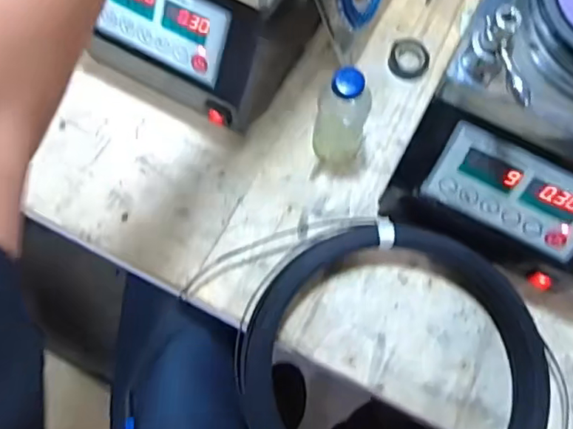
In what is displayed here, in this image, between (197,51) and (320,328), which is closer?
(197,51)

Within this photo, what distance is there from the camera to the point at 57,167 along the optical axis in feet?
2.181

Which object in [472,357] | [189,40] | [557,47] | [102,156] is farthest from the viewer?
[102,156]

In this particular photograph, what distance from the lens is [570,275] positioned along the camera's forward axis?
1.769ft

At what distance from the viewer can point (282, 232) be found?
64.7cm

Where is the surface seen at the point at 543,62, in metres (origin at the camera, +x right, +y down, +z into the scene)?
(0.215, -0.128, 0.436)

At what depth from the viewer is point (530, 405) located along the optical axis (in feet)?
1.856

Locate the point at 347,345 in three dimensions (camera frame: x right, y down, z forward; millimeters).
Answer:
(68, 142, 618)

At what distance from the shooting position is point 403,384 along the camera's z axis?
0.608 metres

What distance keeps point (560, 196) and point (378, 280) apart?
0.222 metres

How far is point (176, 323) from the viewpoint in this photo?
665 mm

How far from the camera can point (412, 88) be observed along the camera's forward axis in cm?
69.1

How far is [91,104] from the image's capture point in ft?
2.252

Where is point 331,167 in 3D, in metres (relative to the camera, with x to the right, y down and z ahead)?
(0.056, -0.059, 0.668)

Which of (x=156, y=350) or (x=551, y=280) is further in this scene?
(x=156, y=350)

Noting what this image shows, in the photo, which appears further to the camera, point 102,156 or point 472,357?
point 102,156

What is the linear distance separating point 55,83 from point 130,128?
415mm

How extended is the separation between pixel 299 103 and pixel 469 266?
0.286m

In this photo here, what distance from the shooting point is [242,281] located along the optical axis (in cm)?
63.2

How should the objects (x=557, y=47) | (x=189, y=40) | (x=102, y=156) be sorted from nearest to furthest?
(x=557, y=47) < (x=189, y=40) < (x=102, y=156)

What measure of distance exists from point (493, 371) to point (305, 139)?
0.340m

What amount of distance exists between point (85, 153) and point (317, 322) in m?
0.343

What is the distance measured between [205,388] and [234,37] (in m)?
0.385
